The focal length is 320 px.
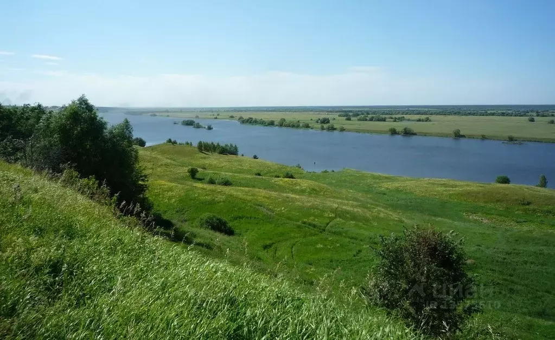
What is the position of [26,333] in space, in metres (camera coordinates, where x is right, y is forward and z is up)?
(-2.73, 3.48, -1.79)

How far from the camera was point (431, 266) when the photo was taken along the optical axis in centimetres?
1143

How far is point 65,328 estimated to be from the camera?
3.67 metres

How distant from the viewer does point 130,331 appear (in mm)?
3721

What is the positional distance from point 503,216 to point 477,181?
3061 centimetres

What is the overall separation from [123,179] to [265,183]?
28.6 metres

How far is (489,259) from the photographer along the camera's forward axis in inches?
1071

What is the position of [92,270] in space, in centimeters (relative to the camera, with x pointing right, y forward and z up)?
(-292, 505, -160)

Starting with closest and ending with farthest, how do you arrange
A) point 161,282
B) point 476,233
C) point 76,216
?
point 161,282
point 76,216
point 476,233

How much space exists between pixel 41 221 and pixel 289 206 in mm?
31960

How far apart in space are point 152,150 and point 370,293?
237 feet

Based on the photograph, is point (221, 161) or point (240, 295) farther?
point (221, 161)

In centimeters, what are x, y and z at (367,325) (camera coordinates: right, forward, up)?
(152, 544, -264)

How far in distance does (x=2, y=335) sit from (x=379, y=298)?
11.5 metres

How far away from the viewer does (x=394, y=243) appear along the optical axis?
44.1 feet

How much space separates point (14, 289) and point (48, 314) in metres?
0.61

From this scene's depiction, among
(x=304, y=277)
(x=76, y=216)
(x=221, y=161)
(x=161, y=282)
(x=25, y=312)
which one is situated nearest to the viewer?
(x=25, y=312)

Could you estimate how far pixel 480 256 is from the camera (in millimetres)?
27516

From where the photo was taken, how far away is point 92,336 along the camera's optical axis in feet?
11.8

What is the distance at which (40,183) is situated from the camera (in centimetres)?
879

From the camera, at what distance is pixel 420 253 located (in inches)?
474

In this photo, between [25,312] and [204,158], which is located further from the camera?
[204,158]

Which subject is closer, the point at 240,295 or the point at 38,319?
the point at 38,319
